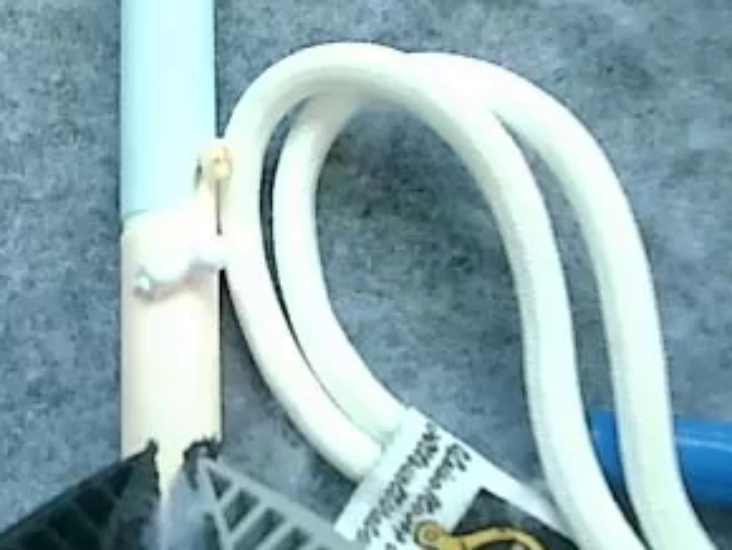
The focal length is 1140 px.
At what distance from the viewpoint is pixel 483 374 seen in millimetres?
143

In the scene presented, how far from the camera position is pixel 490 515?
0.132 m

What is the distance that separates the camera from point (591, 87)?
0.490 ft

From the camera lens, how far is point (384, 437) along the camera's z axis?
0.444 feet

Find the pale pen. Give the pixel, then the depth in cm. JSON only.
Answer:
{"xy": [165, 8], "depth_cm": 14.2}

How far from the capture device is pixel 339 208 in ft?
0.479

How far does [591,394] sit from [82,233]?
66 mm

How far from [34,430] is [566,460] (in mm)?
64

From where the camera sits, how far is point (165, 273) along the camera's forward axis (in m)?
0.135

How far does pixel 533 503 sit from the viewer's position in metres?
0.133

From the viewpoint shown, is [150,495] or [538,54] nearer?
[150,495]

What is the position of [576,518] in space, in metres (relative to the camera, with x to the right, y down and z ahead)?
(0.023, 0.027, 0.129)

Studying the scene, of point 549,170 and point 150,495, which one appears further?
point 549,170

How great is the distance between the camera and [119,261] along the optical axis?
14.4 cm

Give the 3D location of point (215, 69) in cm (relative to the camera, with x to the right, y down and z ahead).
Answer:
(-2.0, -2.7, 14.9)

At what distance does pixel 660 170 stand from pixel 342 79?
0.041 metres

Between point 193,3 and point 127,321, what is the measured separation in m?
0.041
